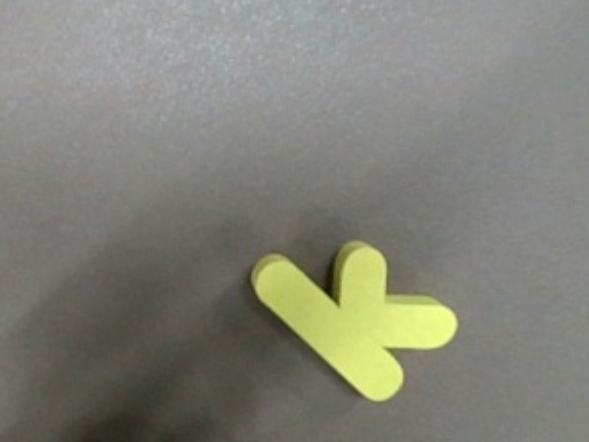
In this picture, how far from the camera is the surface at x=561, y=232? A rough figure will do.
16 centimetres
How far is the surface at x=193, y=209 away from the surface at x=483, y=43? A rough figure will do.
6 centimetres
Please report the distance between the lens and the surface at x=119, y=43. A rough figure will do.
14 centimetres
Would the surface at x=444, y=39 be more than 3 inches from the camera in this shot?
yes
